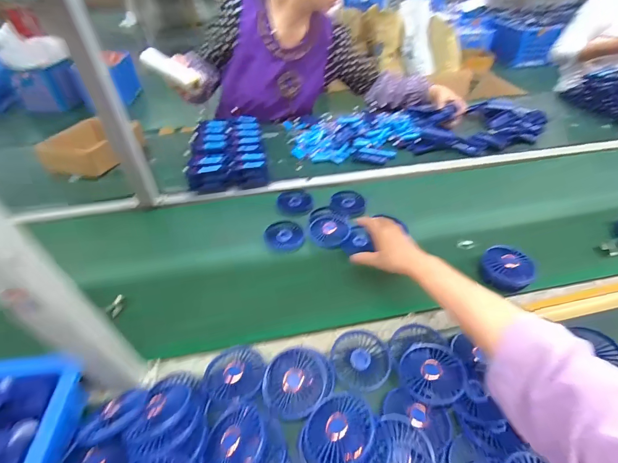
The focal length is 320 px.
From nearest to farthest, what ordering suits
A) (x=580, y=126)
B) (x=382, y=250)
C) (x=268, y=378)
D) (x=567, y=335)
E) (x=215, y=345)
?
(x=567, y=335) < (x=268, y=378) < (x=382, y=250) < (x=215, y=345) < (x=580, y=126)

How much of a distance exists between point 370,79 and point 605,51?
82.3 cm

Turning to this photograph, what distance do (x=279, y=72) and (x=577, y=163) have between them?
3.686ft

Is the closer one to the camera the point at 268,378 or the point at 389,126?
the point at 268,378

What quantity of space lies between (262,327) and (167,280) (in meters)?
0.223

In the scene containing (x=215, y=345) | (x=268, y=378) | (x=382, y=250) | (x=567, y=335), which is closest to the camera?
(x=567, y=335)

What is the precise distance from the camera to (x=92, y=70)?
0.556m

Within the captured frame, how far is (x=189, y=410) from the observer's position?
40.4cm

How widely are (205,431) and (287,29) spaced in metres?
0.948

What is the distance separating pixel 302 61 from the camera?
984 mm

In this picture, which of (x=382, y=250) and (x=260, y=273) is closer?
(x=382, y=250)

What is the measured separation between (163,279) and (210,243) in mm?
122

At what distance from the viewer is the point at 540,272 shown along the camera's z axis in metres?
1.451

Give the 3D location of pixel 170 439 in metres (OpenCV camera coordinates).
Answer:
(-0.162, 0.244, 0.374)

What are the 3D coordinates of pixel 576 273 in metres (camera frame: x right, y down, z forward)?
(1.132, 0.181, 1.345)

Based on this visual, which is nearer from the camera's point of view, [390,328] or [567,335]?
[567,335]

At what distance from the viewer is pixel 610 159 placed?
1080 mm

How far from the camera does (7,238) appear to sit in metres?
0.280

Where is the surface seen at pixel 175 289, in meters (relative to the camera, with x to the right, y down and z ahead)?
(-0.252, 0.110, 0.607)

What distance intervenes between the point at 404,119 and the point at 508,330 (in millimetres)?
739

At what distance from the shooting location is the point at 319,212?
28.57 inches

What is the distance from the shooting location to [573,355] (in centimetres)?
29.7

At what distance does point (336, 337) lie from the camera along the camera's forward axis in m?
0.516
